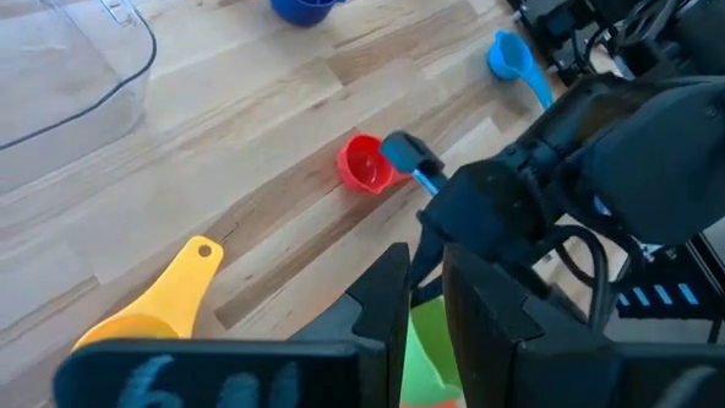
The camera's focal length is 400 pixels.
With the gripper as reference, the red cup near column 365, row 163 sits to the left.
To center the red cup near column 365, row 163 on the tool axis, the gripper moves 4.3 centimetres to the left and 6.3 centimetres down.
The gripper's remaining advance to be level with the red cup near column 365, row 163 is 32.6 centimetres.
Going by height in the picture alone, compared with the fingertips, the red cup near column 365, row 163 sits higher.
